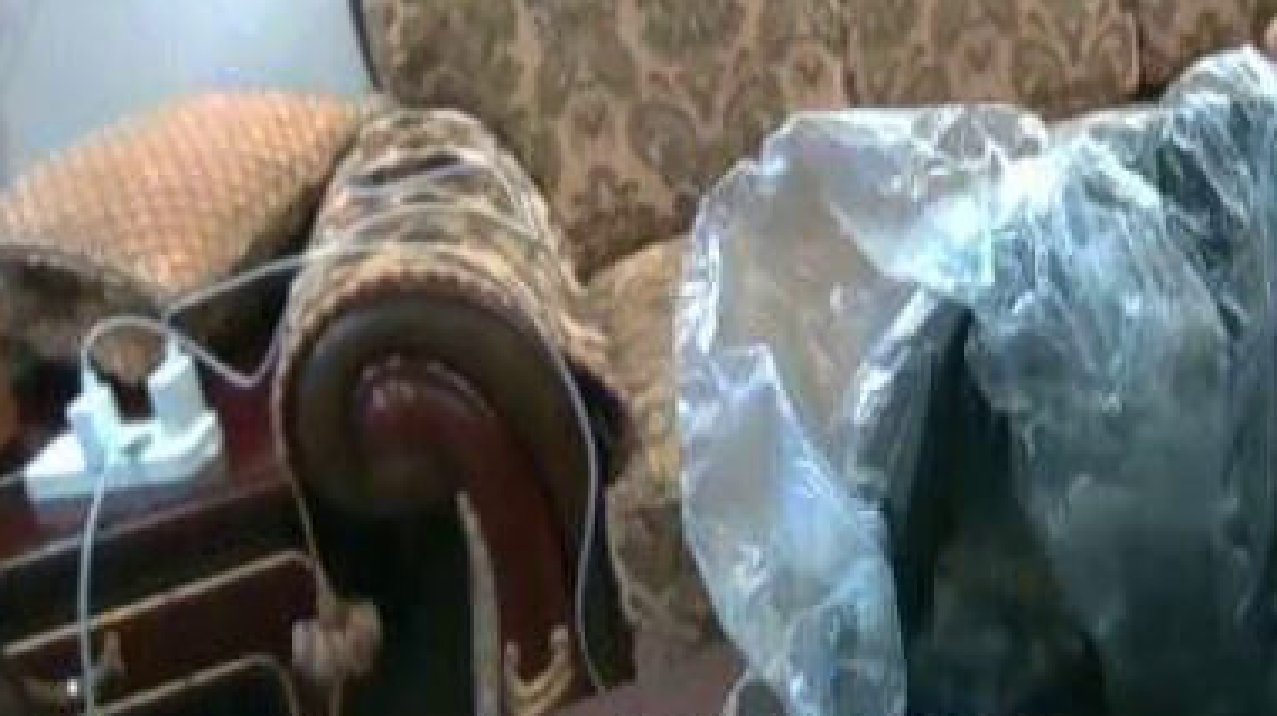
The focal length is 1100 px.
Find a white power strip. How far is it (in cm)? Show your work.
Position in the image: (156, 452)
Edge pixels: (26, 470), (202, 404)
Apparent size = sqrt((202 - 26)**2 + (470 - 404)**2) = 188 px
True size ~ 20.8 cm
Distance from the camera = focal length * true size / apparent size = 1100 * 20.8 / 188 = 121.7 cm
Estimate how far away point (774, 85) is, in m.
1.766
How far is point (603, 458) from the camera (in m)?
1.286
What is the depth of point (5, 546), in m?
1.238
